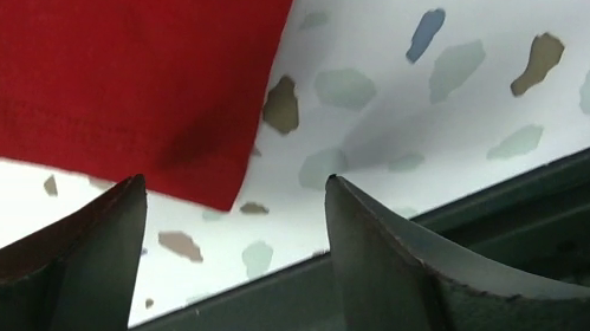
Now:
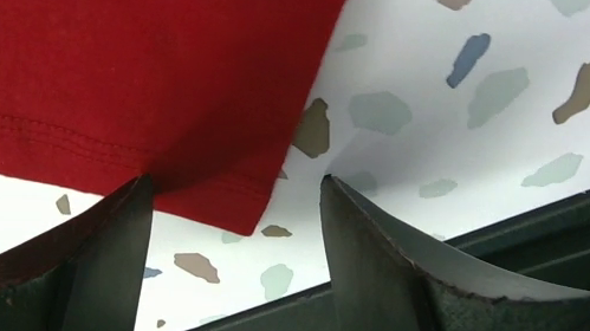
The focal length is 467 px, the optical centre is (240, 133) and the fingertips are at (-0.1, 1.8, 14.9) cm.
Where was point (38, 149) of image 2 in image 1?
[23, 130]
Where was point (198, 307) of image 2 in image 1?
[183, 286]
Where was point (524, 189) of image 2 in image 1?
[490, 162]
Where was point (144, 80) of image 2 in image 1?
[123, 62]
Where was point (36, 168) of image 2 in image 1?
[22, 148]
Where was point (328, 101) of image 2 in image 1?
[295, 78]
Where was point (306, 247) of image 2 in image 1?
[284, 224]
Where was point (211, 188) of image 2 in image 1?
[189, 166]
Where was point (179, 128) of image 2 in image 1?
[157, 107]
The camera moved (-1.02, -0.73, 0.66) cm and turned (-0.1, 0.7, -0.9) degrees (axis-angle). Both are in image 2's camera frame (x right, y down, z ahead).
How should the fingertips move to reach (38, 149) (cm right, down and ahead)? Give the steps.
In image 1: (23, 130)
Lens distortion: small
Corrected for the turn = (23, 130) rotated by (0.1, -0.7, 0.9) degrees = (16, 126)
Disparity in y = 126 − 149 = -23 px
Pixels from centre = 126 − 133 = -7 px
Depth = (focal length × move down − pixels from centre × move ahead) ÷ disparity = (467 × (-0.73) − (-7) × 0.66) ÷ (-23) = (-340.91 − (-4.62)) ÷ (-23) = -336.29 ÷ (-23) = 14.6 cm
Right of the camera = (x − centre x) × depth ÷ focal length = (38 − 240) × 14.6 ÷ 467 = -6.3 cm
Down from the camera = (y − centre y) × depth ÷ focal length = (149 − 133) × 14.6 ÷ 467 = 0.5 cm
Offset = (right, down, depth) − fingertips = (-6.3, 0.5, 14.6) − (-0.1, 1.8, 14.9) = (-6.2, -1.3, -0.3) cm
Would the fingertips close on that exact spot? no
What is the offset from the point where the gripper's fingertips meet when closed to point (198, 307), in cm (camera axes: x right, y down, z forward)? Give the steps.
In image 1: (183, 286)
Lens distortion: small
Corrected for the turn = (183, 286) rotated by (0.1, -0.7, 0.9) degrees = (175, 284)
Disparity in x = 175 − 198 = -23 px
Pixels from centre = 175 − 240 = -65 px
Depth = (focal length × move right − pixels from centre × move ahead) ÷ disparity = (467 × (-1.02) − (-65) × 0.66) ÷ (-23) = (-476.34 − (-42.9)) ÷ (-23) = -433.44 ÷ (-23) = 18.8 cm
Right of the camera = (x − centre x) × depth ÷ focal length = (198 − 240) × 18.8 ÷ 467 = -1.7 cm
Down from the camera = (y − centre y) × depth ÷ focal length = (307 − 133) × 18.8 ÷ 467 = 7.0 cm
Offset = (right, down, depth) − fingertips = (-1.7, 7.0, 18.8) − (-0.1, 1.8, 14.9) = (-1.6, 5.2, 3.9) cm
Would the fingertips close on that exact spot? no
